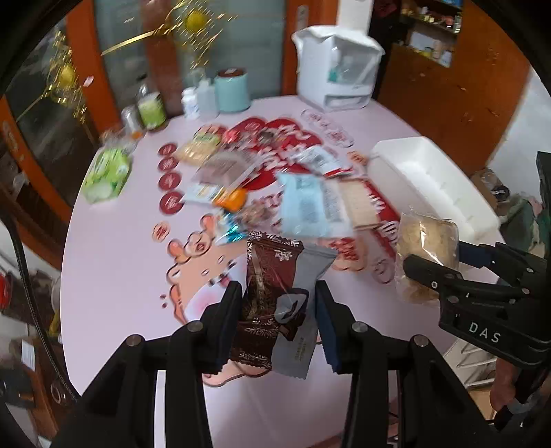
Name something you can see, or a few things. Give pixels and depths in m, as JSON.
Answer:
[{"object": "grey paper-like snack packet", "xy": [303, 310], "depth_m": 0.108}, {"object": "round pink cartoon-printed counter", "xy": [114, 255], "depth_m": 0.313}]

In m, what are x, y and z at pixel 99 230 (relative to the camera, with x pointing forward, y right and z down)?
(0.339, -0.373, -0.006)

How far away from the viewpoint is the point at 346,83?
52.6cm

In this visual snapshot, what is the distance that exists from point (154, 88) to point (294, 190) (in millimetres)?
531

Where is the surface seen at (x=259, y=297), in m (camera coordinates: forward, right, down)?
(0.114, -0.008, 0.035)

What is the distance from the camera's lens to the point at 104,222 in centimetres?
35.0

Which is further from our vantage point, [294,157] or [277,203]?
[294,157]

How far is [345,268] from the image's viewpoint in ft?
1.057

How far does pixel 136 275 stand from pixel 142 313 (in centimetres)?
6.8

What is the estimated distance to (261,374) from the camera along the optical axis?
0.235 metres

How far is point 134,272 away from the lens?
0.300 metres

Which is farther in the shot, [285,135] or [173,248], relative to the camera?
[285,135]

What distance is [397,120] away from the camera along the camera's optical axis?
65.0cm

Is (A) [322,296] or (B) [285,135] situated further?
(B) [285,135]

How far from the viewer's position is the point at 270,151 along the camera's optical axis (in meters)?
0.472

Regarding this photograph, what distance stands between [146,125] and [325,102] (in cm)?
56.4

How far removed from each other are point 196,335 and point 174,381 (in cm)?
2.4

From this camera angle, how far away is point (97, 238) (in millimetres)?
329
